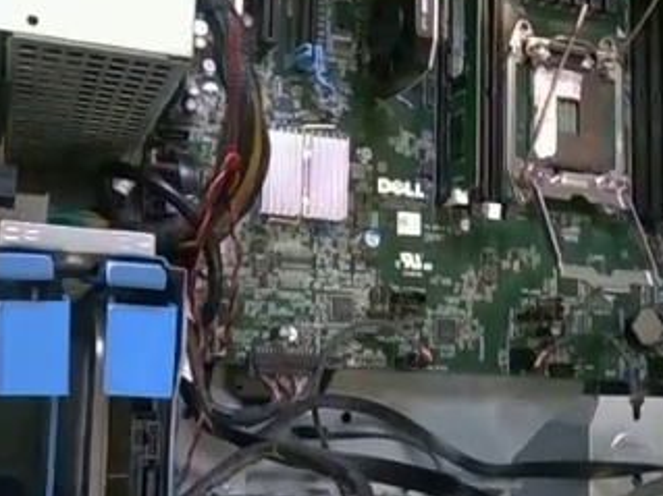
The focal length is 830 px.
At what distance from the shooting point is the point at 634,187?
0.47 metres

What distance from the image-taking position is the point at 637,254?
1.564 feet

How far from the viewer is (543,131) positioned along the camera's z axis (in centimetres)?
45.9

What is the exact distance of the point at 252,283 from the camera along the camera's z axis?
0.38m

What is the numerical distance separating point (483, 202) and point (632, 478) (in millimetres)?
150

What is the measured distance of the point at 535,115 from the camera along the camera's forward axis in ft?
1.50

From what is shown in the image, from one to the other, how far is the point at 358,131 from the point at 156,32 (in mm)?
193

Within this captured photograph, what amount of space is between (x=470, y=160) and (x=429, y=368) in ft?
0.34

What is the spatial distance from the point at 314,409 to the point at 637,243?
217 mm

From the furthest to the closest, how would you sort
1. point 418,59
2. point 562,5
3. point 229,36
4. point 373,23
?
1. point 562,5
2. point 373,23
3. point 418,59
4. point 229,36

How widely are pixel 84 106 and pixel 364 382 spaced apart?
202mm

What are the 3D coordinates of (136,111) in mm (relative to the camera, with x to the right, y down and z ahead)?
(-67, -46, 279)

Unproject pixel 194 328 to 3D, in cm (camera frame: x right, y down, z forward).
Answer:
(-6.1, 3.6, 36.1)

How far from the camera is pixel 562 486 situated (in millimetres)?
357

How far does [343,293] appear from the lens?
1.317ft

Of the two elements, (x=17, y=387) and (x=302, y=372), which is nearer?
(x=17, y=387)

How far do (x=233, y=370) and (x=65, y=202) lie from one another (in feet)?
0.35

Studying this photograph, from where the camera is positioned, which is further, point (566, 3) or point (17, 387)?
point (566, 3)

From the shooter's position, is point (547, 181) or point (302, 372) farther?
point (547, 181)

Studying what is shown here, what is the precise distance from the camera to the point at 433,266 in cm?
42.4

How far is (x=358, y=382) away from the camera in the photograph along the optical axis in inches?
16.07

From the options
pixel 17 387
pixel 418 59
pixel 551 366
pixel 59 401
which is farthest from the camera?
pixel 551 366

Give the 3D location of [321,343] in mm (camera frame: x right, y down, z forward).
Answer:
(-5, 46, 393)
